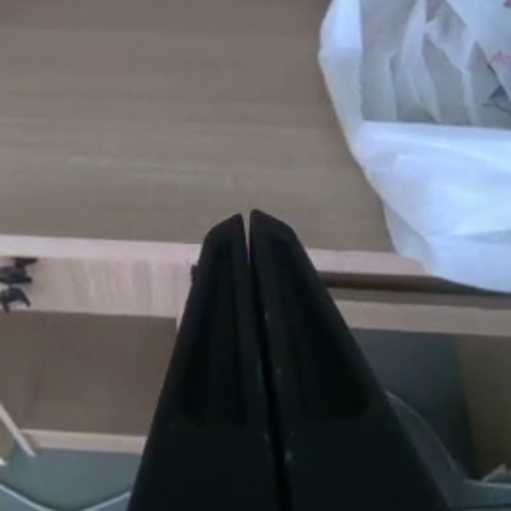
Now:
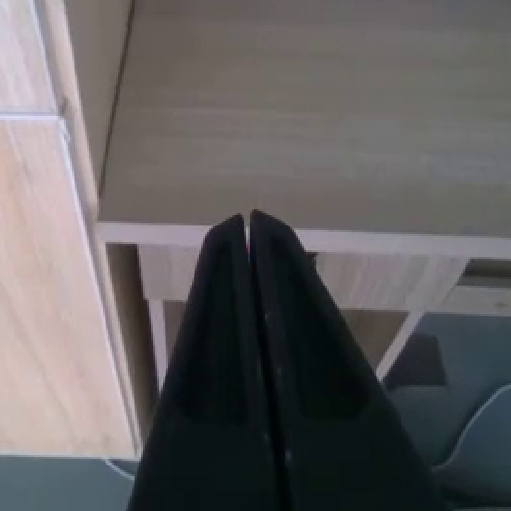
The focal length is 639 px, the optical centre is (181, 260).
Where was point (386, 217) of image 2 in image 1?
[85, 222]
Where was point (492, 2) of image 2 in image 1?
[265, 6]
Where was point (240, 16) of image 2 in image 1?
[7, 21]
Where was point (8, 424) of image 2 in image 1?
out of view
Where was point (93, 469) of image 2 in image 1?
out of view
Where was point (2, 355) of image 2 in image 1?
out of view
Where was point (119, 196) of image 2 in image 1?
out of view
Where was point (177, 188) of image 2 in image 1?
out of view
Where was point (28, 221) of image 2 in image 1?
out of view
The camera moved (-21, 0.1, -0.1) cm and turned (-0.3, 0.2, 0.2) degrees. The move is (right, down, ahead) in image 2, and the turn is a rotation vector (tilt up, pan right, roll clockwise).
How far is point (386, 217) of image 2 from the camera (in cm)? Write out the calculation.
Same point in image 1: (85, 222)
Lens distortion: small
Corrected for the turn = (85, 222) rotated by (0.3, -0.2, -0.2) degrees = (83, 219)
Shift in x = 83 - 386 = -303 px
Pixels from centre = 83 - 181 = -98 px
Depth = (focal length × move right - pixels from centre × move ahead) / shift = (639 × (-21) - (-98) × (-0.1)) / (-303) = (-13419 - 9.8) / (-303) = -13428.8 / (-303) = 44.3 cm
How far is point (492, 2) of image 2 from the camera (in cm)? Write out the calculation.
Same point in image 1: (265, 6)
Lens distortion: small
Corrected for the turn = (265, 6) rotated by (0.3, -0.2, -0.2) degrees = (262, 2)
Shift in x = 262 - 492 = -230 px
Pixels from centre = 262 - 181 = 81 px
Depth = (focal length × move right - pixels from centre × move ahead) / shift = (639 × (-21) - 81 × (-0.1)) / (-230) = (-13419 - (-8.1)) / (-230) = -13410.9 / (-230) = 58.3 cm
